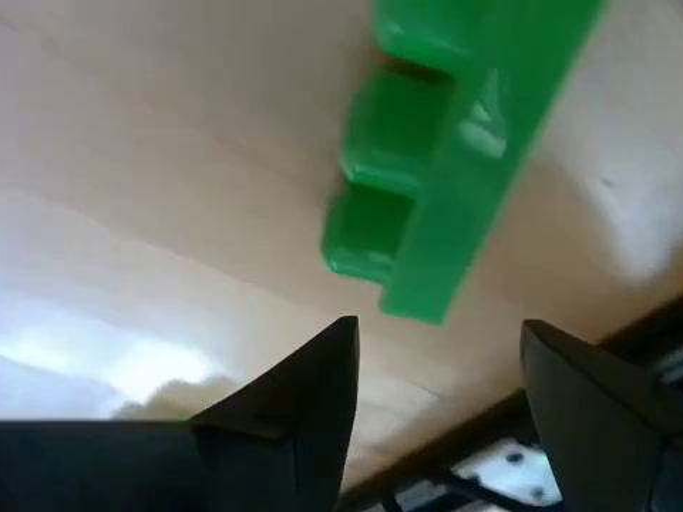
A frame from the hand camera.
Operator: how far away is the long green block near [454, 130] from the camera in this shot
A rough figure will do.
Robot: 10cm
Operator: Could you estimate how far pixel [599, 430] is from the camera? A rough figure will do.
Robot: 7cm
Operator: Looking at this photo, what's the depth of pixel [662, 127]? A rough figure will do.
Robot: 13cm
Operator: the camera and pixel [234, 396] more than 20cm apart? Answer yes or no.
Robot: no
